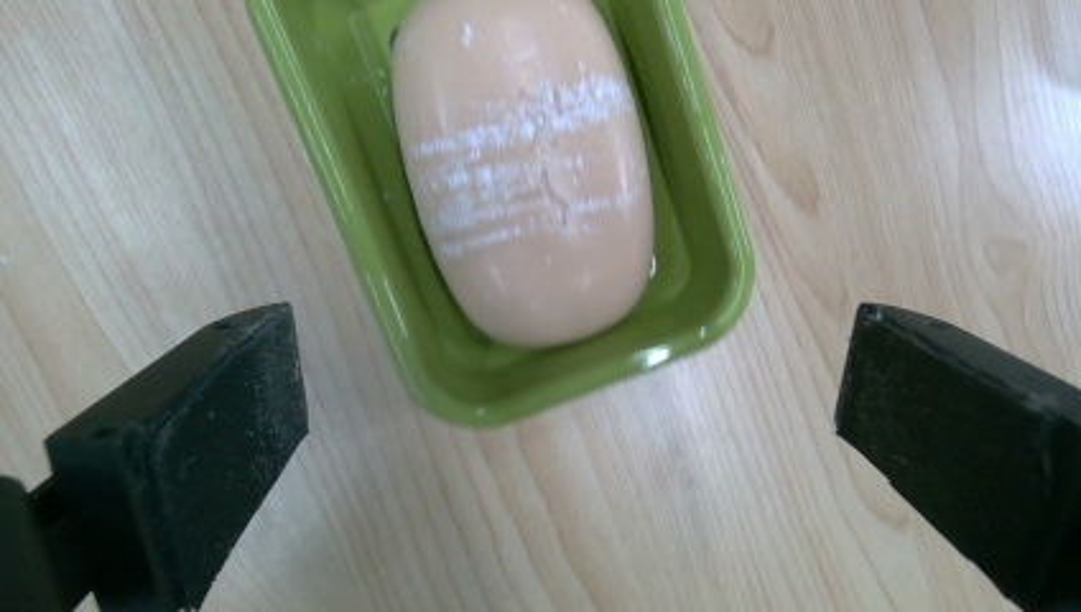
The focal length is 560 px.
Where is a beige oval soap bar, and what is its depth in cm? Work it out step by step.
Position in the image: (516, 116)
Endpoints: (413, 189), (640, 140)
Apparent span = sqrt((640 - 413)**2 + (189 - 140)**2) = 232 px
Real span ~ 5.4 cm
Distance = focal length * real span / apparent span = 560 * 5.4 / 232 = 13.0 cm
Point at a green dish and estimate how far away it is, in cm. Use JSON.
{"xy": [483, 383], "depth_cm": 14.5}
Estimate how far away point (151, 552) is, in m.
0.055
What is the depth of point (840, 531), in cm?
18.4
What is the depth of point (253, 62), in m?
0.152
